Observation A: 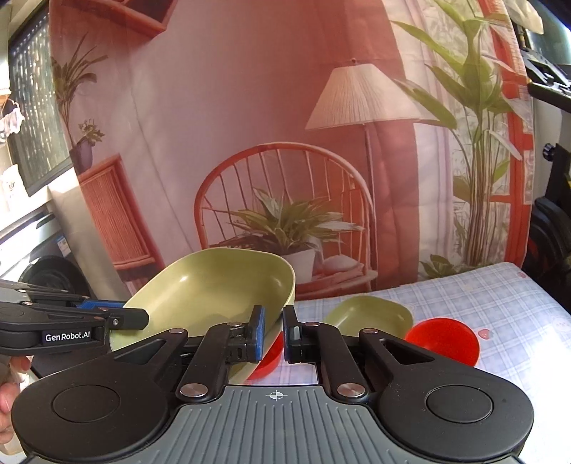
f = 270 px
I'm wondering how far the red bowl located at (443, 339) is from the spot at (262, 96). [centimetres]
53.9 cm.
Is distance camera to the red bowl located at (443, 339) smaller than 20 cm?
No.
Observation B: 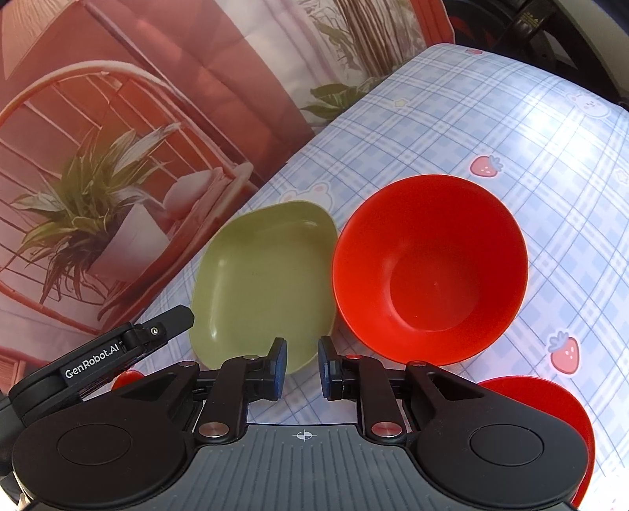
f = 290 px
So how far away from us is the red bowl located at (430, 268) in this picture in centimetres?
19.6 cm.
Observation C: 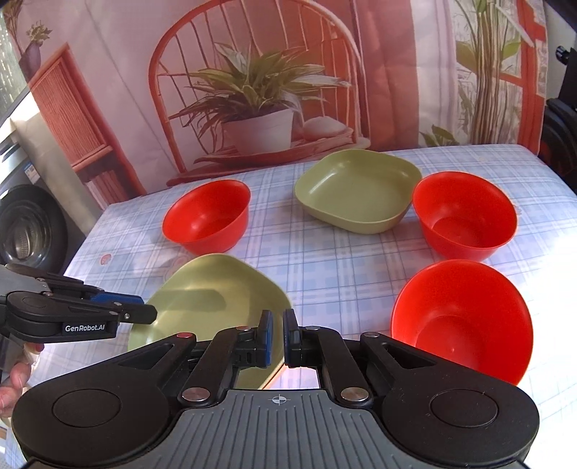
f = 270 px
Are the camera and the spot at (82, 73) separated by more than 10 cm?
Yes.
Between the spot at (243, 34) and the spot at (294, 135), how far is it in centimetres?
23.1 cm.
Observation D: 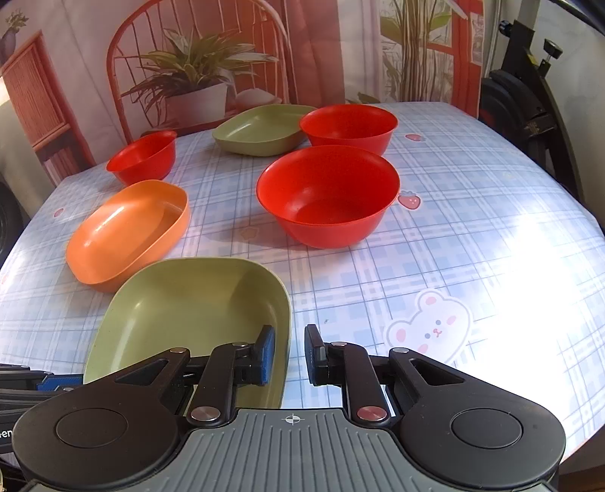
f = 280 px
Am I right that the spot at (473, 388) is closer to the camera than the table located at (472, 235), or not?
Yes.
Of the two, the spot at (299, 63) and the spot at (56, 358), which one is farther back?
The spot at (299, 63).
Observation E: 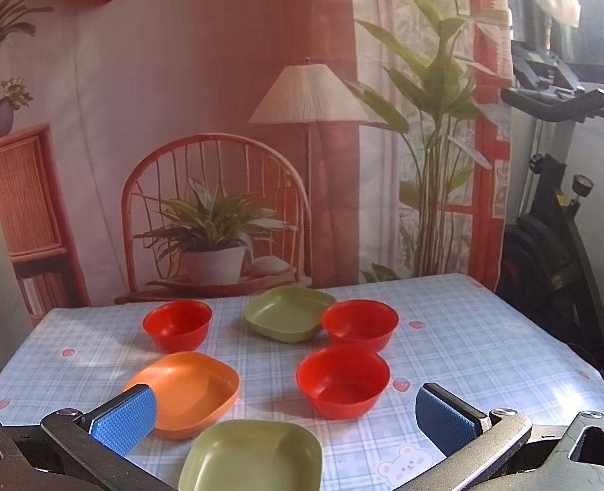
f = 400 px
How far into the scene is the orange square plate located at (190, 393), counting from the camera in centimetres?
52.4 cm.
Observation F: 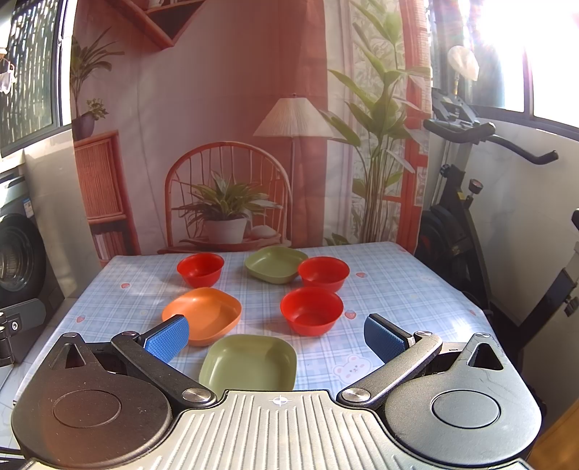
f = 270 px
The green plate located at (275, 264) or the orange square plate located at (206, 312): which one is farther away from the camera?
The green plate.
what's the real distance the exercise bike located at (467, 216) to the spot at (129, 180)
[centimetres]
117.3 cm.
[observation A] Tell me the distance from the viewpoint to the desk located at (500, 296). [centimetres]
37.8 cm.
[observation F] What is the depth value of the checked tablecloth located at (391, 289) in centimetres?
61.0 cm.
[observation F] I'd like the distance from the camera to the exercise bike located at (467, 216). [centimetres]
78.9 cm.
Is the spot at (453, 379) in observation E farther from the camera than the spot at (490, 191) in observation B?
Yes.
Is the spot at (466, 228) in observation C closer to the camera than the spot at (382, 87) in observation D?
Yes.
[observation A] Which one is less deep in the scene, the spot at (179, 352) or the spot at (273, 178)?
The spot at (179, 352).
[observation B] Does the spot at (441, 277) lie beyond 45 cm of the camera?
No.
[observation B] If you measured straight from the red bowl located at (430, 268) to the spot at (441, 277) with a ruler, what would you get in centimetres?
1.1 cm.
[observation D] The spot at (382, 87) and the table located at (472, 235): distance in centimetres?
51.0 cm.
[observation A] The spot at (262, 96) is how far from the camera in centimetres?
46.4 cm.
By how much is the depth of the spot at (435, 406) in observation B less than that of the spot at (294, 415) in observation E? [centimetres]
42.2 cm.
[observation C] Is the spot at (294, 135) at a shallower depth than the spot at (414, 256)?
No.
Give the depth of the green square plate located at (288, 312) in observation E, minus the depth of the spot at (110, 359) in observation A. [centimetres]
65.7 cm.
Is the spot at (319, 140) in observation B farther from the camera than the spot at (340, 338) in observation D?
Yes.
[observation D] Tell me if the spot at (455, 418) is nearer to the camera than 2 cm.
No.
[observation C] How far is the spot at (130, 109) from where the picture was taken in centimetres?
45.4 cm.
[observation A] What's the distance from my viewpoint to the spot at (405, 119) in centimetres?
45.0 cm.
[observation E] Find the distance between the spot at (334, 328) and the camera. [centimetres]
62.7 cm.
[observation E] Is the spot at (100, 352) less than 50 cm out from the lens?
No.
